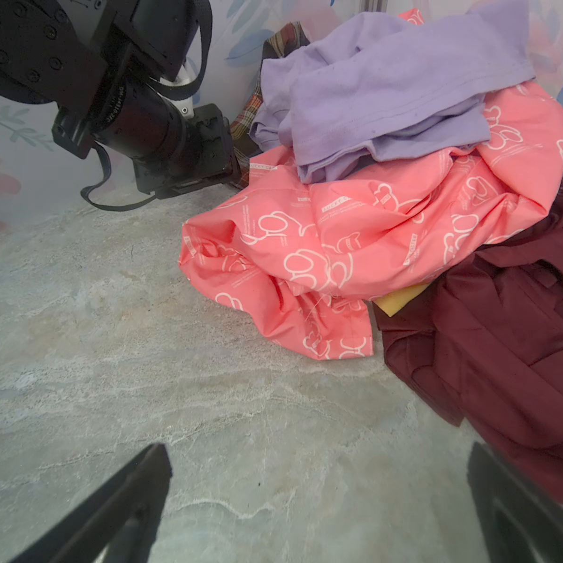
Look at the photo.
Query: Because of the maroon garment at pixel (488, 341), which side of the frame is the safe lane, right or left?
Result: Left
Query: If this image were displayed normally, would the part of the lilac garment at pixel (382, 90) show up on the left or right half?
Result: Right
